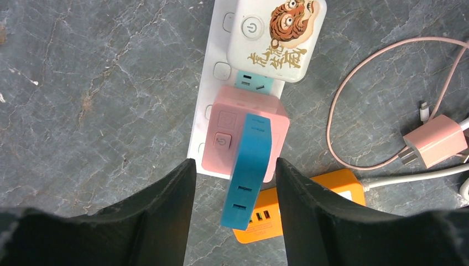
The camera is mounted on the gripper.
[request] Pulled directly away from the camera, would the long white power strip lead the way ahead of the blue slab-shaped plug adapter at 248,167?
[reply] yes
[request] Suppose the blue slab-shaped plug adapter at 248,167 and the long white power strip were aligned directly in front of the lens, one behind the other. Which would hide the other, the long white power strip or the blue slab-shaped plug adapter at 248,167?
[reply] the blue slab-shaped plug adapter
